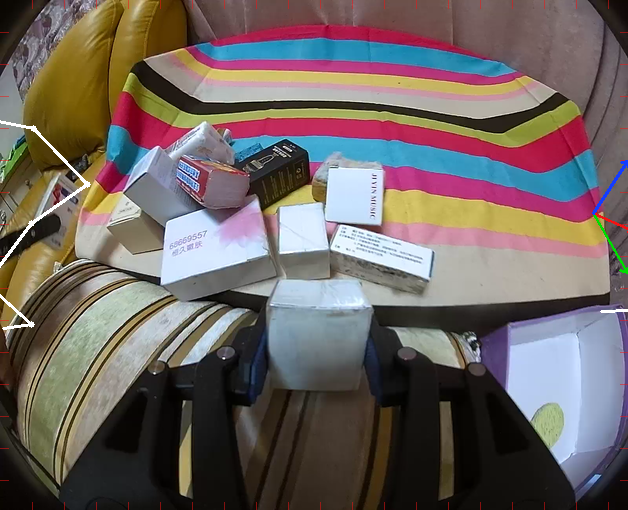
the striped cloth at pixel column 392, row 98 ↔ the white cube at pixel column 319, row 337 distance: 47.6 centimetres
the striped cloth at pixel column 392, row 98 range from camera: 40.1 centimetres
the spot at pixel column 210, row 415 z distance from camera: 4.9 centimetres
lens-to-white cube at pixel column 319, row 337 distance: 9.1 centimetres
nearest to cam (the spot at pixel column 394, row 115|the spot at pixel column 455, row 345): the spot at pixel column 455, row 345
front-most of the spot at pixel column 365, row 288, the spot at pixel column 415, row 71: the spot at pixel column 365, row 288
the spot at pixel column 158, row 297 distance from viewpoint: 16.8 centimetres
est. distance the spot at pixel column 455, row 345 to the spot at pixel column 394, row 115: 36.4 centimetres
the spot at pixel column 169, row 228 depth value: 18.0 centimetres
